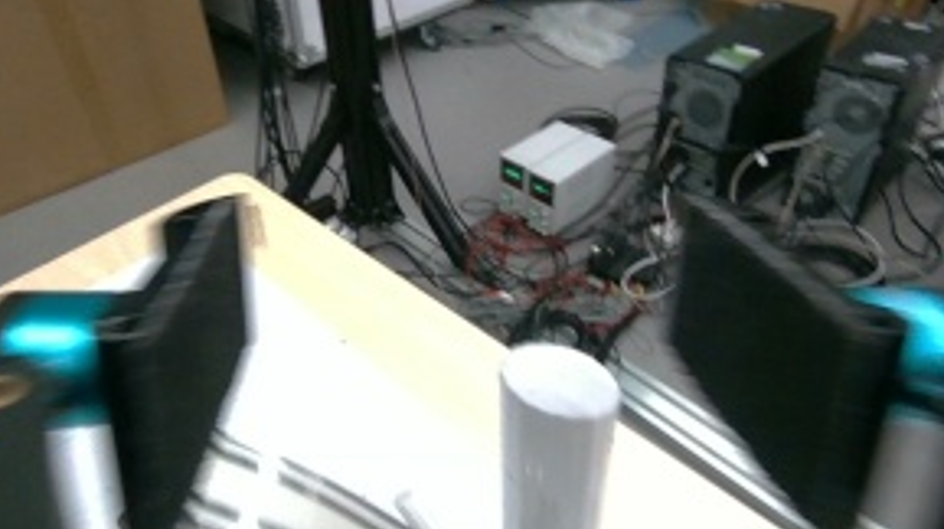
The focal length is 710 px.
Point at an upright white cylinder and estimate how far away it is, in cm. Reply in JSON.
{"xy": [553, 478], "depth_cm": 11.6}
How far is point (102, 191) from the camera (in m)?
1.860
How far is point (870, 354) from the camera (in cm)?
6.7
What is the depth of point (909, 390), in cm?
6.7
